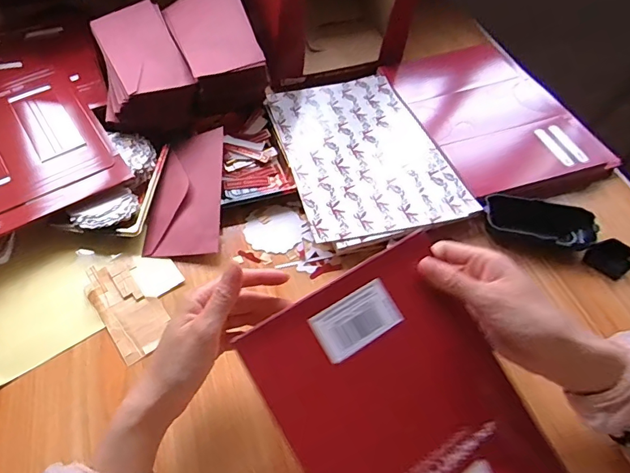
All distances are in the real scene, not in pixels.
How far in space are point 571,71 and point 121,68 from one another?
1332mm

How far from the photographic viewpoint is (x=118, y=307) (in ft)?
1.463

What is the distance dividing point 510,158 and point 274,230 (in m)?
0.350

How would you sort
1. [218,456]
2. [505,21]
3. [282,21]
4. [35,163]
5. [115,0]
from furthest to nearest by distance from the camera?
1. [505,21]
2. [115,0]
3. [282,21]
4. [35,163]
5. [218,456]

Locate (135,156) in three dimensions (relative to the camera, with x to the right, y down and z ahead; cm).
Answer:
(-22.9, -10.1, 53.7)

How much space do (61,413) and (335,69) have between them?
0.583m

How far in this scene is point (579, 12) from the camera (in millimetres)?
1285

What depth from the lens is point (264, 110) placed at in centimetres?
62.0

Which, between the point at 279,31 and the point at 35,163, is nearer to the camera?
the point at 35,163

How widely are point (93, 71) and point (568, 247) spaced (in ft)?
2.089

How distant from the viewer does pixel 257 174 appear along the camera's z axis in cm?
57.3

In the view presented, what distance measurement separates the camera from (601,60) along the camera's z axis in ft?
4.426

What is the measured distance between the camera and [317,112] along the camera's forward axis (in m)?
0.621

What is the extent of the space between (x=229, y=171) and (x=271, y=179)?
0.182 ft

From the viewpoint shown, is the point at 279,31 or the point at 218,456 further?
the point at 279,31

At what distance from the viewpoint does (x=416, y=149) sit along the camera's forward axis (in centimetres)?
59.9

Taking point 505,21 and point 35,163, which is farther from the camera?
point 505,21

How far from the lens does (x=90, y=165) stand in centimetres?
52.1

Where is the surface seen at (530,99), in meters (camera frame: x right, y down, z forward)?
(0.281, -0.183, 0.673)

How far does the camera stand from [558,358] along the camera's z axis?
37.4 cm

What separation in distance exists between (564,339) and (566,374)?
30mm

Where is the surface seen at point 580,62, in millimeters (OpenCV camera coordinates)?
(707, -476, 1400)

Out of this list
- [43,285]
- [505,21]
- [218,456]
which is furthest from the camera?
[505,21]
